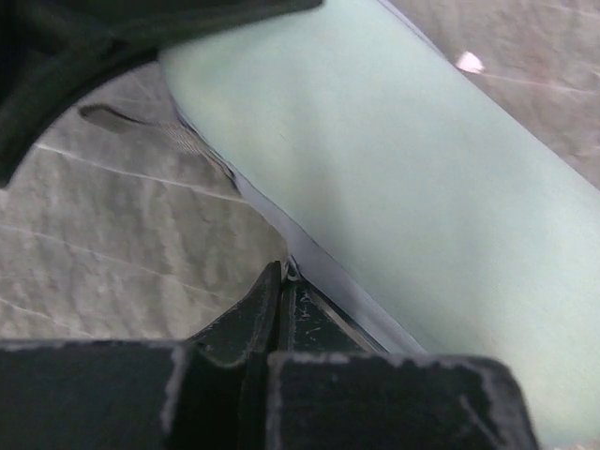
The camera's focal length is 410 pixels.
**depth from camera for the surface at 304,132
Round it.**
about 12 centimetres

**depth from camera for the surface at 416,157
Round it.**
about 11 centimetres

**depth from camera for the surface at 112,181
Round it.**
about 19 centimetres

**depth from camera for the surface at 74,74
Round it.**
about 9 centimetres

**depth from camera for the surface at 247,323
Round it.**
about 9 centimetres

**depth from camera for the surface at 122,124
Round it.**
about 19 centimetres

